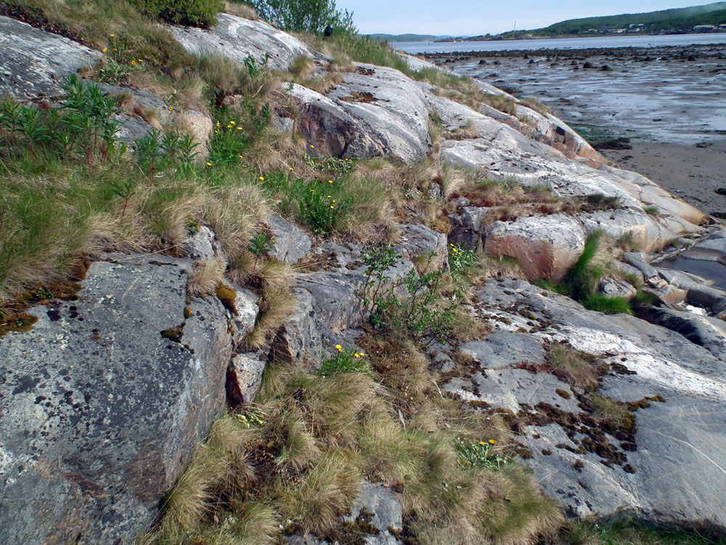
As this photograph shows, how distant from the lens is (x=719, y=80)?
123ft

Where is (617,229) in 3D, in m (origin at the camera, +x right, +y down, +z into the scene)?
(4.96, -0.83, 8.59)

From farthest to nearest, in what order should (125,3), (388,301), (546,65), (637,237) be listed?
1. (546,65)
2. (637,237)
3. (125,3)
4. (388,301)

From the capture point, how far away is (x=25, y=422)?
2.06m

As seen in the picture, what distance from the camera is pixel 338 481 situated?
2.89m

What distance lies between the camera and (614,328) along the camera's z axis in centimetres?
557

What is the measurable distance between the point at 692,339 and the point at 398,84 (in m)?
7.60

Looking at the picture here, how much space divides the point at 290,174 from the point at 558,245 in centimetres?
449

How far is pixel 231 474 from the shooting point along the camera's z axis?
2777 mm

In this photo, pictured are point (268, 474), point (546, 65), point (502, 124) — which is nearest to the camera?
point (268, 474)

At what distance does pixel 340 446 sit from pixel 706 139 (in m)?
22.7

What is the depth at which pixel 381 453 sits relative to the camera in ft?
10.4

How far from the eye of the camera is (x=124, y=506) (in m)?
2.30

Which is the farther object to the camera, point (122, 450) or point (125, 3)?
point (125, 3)

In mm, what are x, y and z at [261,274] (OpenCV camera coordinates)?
(-869, 16, 3785)

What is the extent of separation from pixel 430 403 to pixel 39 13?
6793mm

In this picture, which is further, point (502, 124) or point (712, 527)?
point (502, 124)

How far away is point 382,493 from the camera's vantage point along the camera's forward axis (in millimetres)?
2973

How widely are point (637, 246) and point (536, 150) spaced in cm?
396

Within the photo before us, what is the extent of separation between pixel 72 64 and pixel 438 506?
6.15m

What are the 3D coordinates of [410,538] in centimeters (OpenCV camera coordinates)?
(30, 167, 278)

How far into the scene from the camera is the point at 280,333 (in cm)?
357
